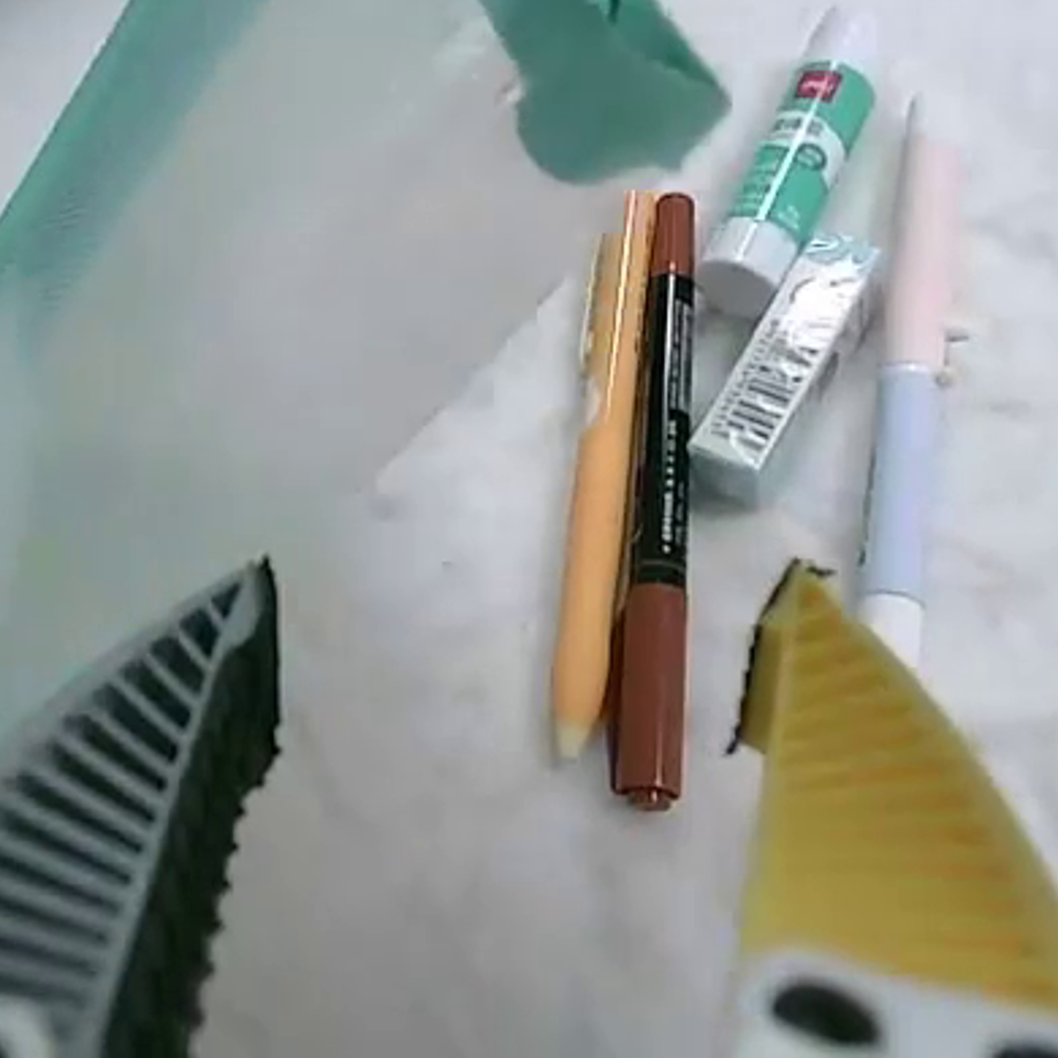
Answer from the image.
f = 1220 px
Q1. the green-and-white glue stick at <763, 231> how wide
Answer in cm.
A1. 1.9

